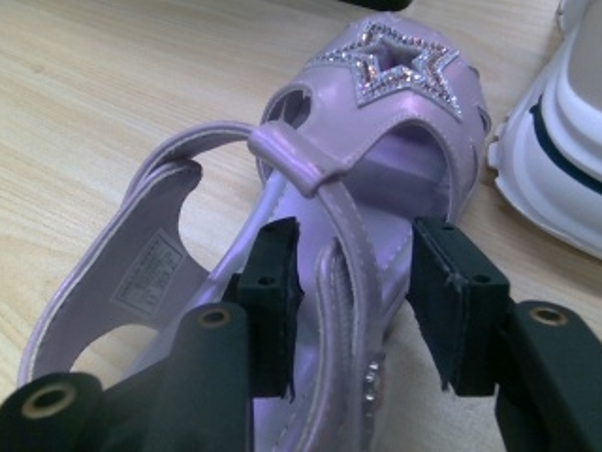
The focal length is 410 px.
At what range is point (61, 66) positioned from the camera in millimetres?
209

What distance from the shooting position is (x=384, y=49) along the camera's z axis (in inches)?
4.78

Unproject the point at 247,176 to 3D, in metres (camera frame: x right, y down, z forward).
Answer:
(-0.021, -0.019, 0.161)

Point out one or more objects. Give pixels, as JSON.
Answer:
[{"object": "lilac sandal", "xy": [315, 189]}]

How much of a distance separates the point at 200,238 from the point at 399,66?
87 mm

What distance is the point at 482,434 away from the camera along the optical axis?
4.19 inches

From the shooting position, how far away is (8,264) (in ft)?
0.486

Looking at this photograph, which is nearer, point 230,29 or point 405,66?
point 405,66

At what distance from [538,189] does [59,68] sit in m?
0.222

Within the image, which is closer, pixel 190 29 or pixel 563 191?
pixel 563 191

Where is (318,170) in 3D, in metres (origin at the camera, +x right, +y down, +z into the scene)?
(0.003, -0.010, 0.072)

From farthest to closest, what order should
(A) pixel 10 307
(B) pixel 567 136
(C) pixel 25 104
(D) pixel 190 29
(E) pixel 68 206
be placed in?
(D) pixel 190 29
(C) pixel 25 104
(E) pixel 68 206
(A) pixel 10 307
(B) pixel 567 136

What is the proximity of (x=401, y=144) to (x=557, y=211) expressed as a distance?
51mm

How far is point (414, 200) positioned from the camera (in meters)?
0.123

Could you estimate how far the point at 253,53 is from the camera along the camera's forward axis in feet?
0.662

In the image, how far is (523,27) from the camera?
196mm

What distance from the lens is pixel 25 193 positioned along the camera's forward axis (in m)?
0.165

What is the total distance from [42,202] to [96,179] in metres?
0.021
